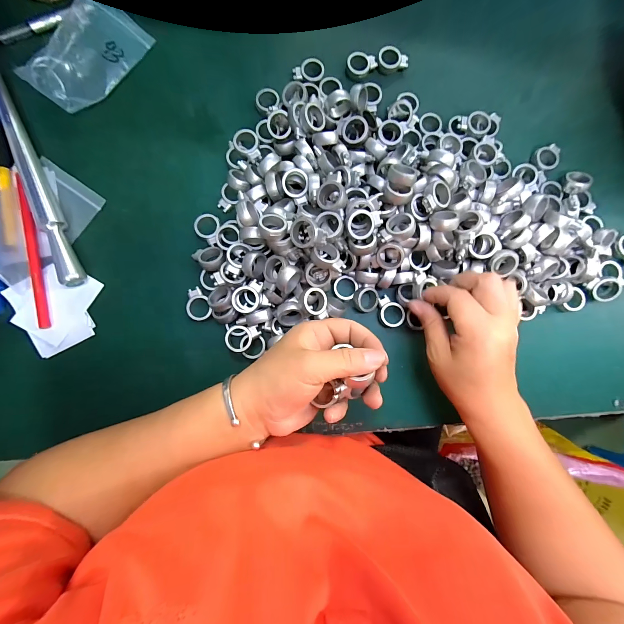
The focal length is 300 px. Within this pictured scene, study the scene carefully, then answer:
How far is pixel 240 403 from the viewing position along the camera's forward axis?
206 mm

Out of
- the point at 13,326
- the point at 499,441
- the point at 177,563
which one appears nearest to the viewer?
the point at 177,563

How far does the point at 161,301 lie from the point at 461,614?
12.56 inches

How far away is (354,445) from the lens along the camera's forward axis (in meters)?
0.286

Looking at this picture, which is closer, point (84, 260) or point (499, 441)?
point (499, 441)

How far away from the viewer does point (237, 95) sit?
32.5 centimetres

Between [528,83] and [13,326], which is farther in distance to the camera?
[528,83]

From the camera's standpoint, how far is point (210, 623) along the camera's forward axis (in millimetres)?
118

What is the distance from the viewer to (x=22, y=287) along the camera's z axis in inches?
11.43

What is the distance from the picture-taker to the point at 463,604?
6.01 inches

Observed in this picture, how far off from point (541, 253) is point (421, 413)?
207mm

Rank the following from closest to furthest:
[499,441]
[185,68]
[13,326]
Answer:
[499,441], [13,326], [185,68]

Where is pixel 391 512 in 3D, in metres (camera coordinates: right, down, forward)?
(0.053, 0.132, 0.196)

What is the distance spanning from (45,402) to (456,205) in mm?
445

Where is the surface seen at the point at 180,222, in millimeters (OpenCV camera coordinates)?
(-137, -94, 310)

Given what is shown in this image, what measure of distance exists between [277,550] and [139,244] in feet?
0.958

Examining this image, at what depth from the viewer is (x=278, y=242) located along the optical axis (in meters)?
0.270

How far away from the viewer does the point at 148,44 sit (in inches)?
12.67

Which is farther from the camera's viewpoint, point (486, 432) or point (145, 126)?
point (145, 126)

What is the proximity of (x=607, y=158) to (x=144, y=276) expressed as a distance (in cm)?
53.3

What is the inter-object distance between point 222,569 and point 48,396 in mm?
274

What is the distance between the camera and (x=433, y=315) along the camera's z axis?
26.7cm

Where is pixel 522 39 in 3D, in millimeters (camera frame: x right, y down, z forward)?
(247, -320, 350)
